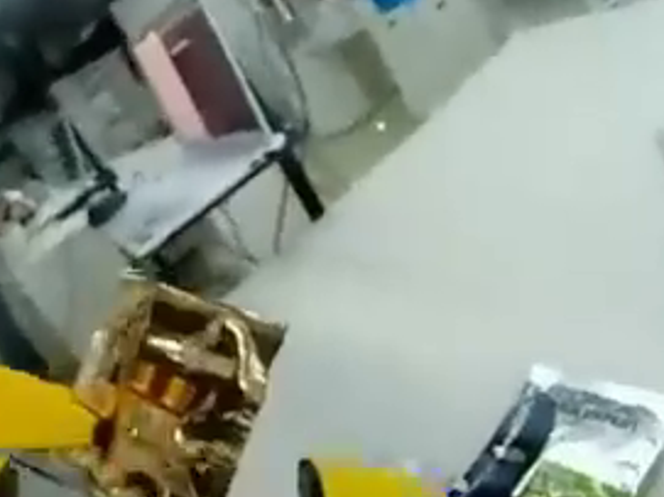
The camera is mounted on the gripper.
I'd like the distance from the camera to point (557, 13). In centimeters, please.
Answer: 175.7cm.
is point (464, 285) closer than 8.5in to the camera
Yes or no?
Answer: No.
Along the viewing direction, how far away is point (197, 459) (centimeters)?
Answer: 12.7cm.
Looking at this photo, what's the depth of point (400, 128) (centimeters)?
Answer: 330.9cm.
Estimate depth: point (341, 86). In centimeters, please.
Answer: 354.9cm.
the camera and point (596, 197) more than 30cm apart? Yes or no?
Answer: Yes.
